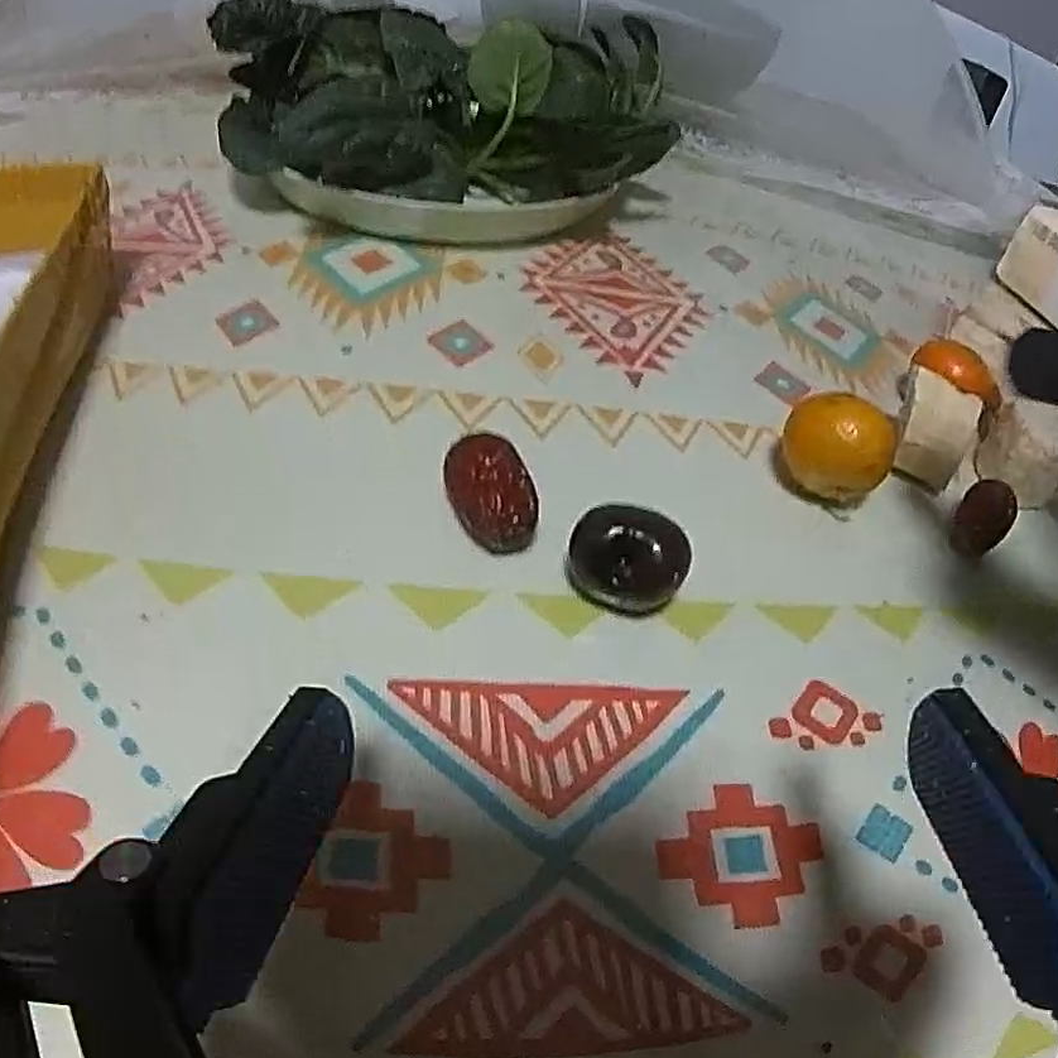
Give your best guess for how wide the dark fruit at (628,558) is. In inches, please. Roughly 1.1 in.
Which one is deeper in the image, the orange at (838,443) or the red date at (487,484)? The orange.
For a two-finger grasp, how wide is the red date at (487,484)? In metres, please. Roughly 0.020 m.
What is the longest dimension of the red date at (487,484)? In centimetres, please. Roughly 3.2 cm.
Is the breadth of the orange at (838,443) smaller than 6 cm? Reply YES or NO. YES.
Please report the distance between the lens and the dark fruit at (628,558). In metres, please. Roughly 0.176 m.
